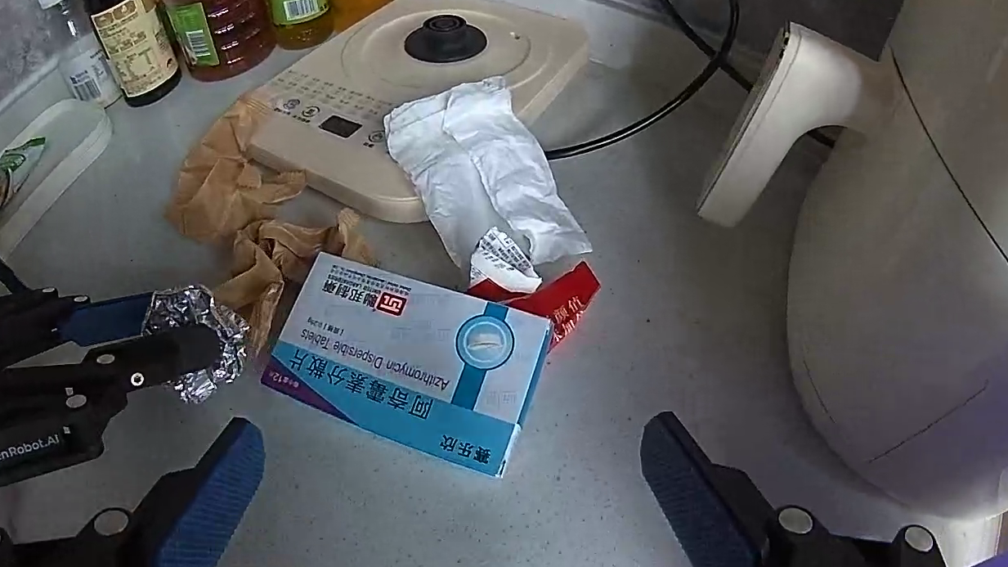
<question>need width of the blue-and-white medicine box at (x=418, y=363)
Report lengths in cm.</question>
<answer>6.3 cm wide.</answer>
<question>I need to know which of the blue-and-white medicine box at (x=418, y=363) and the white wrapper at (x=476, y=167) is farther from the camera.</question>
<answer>The white wrapper is the farther one.</answer>
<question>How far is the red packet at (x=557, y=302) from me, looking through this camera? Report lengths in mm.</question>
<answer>Somewhere near 211 mm.</answer>
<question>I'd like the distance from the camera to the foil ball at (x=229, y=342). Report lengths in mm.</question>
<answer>The camera is 190 mm from the foil ball at (x=229, y=342).</answer>
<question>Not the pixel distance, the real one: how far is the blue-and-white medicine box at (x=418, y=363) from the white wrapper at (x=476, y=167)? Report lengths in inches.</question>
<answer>Roughly 4.1 in in a straight line.</answer>
